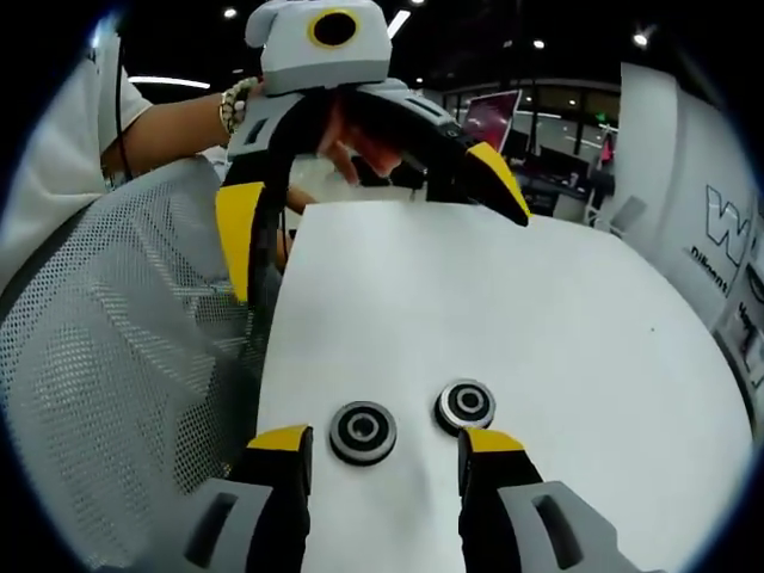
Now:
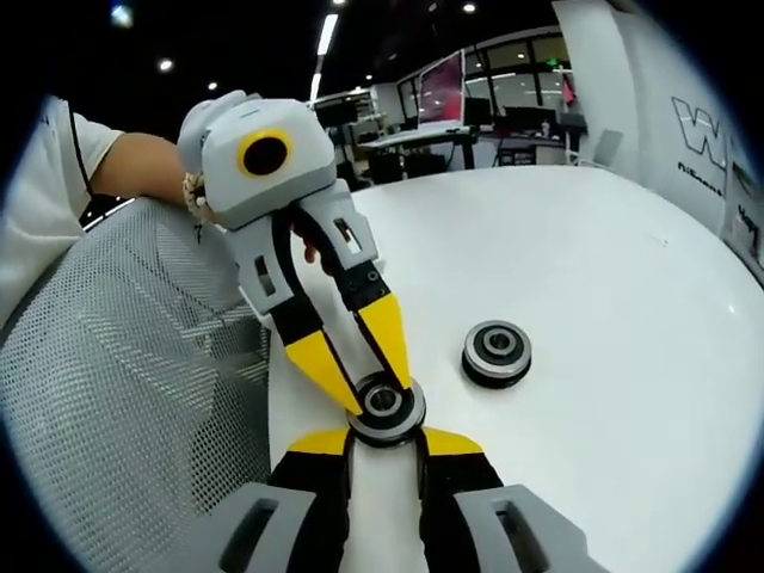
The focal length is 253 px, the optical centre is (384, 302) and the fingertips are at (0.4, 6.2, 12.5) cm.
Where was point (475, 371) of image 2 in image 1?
[444, 420]
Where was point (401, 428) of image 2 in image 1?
[373, 453]
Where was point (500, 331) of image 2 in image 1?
[473, 391]
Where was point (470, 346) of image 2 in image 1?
[445, 397]
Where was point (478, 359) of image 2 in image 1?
[448, 411]
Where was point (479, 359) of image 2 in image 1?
[449, 411]
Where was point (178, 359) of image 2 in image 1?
[181, 344]
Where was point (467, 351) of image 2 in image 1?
[441, 400]
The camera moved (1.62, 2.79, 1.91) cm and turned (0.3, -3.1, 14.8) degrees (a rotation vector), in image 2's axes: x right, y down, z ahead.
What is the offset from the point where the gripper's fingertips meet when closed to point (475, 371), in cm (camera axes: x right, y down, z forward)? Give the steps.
Match in image 1: (444, 420)
Lens distortion: too large to triangulate
Depth ≈ 13.4 cm
Right of the camera ≈ 5.2 cm
Down from the camera ≈ 3.9 cm
Offset = (right, down, depth) - fingertips = (5.2, 3.9, 13.4) - (0.4, 6.2, 12.5) = (4.8, -2.3, 0.9) cm
Between the fingers? no
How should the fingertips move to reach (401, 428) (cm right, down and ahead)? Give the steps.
Match in image 1: (373, 453)
Lens distortion: too large to triangulate
Depth ≈ 11.2 cm
Right of the camera ≈ 0.8 cm
Down from the camera ≈ 6.1 cm
Offset = (right, down, depth) - fingertips = (0.8, 6.1, 11.2) - (0.4, 6.2, 12.5) = (0.4, -0.1, -1.3) cm
Between the fingers? yes
